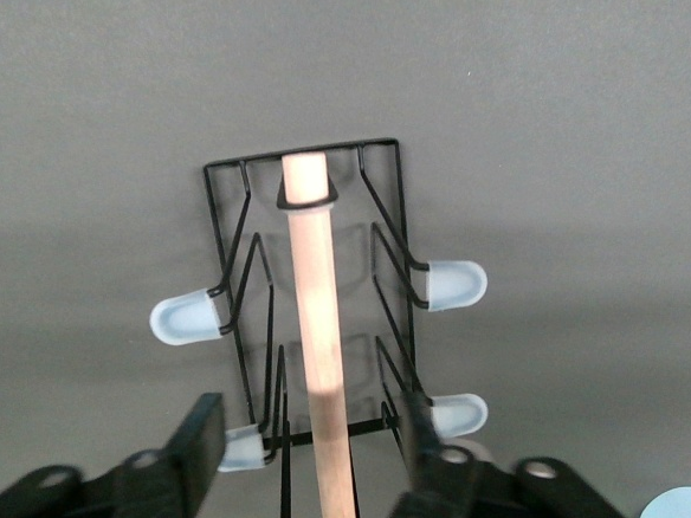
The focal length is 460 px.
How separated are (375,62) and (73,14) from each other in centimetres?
18.8

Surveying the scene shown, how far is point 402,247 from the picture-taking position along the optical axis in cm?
31.9

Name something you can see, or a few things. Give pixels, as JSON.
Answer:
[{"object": "small wire rack", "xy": [271, 338]}]

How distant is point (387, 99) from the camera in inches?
12.12

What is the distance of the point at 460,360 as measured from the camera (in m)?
0.369

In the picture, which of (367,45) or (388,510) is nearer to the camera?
(367,45)

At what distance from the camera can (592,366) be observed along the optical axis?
38.3 centimetres

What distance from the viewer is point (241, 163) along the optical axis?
1.008ft

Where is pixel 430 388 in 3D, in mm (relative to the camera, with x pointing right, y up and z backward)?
(69, -106, -373)

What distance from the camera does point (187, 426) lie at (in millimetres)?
133

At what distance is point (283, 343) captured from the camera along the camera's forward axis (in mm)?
349

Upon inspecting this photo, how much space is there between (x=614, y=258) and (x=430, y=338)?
157 mm

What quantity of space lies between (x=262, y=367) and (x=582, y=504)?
0.929 ft

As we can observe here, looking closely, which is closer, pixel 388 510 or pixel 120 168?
pixel 120 168

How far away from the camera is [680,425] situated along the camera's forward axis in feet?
1.341

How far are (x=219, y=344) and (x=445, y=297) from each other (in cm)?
21.1

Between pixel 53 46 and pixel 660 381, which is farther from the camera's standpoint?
pixel 660 381

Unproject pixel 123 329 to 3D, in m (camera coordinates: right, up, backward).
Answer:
(-0.163, -0.052, -0.335)
